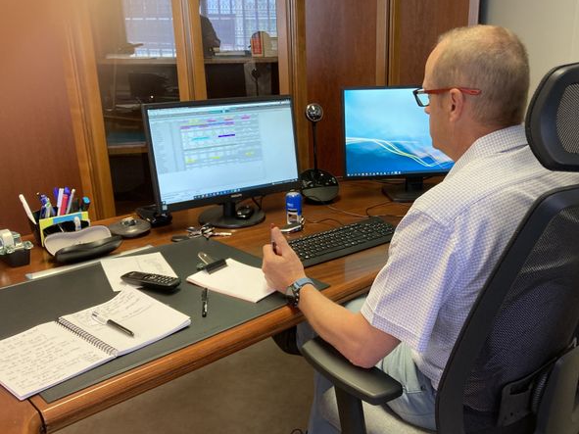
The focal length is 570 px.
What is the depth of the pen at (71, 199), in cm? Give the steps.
Edges: (74, 188), (67, 214)
True size across the view ~ 8.0 cm
Size in the image = sqrt((74 - 67)**2 + (214 - 188)**2) = 27 px
Distance from the camera = focal length * true size / size in the image = 570 * 8.0 / 27 = 168.9 cm
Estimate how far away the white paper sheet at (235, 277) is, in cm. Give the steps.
Edges: (198, 272), (271, 293)
True size across the view ~ 19.2 cm
Size in the image = sqrt((271 - 198)**2 + (293 - 272)**2) = 76 px
Distance from the camera = focal length * true size / size in the image = 570 * 19.2 / 76 = 144.0 cm
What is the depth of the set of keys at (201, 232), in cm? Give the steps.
Edges: (172, 236), (232, 230)
True size across the view ~ 19.3 cm
Size in the image = sqrt((232 - 172)**2 + (236 - 230)**2) = 60 px
Distance from the camera = focal length * true size / size in the image = 570 * 19.3 / 60 = 183.3 cm
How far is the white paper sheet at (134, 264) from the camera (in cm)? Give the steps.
Edges: (105, 276), (167, 261)
True size across the view ~ 16.8 cm
Size in the image = sqrt((167 - 105)**2 + (276 - 261)**2) = 64 px
Distance from the camera = focal length * true size / size in the image = 570 * 16.8 / 64 = 149.6 cm
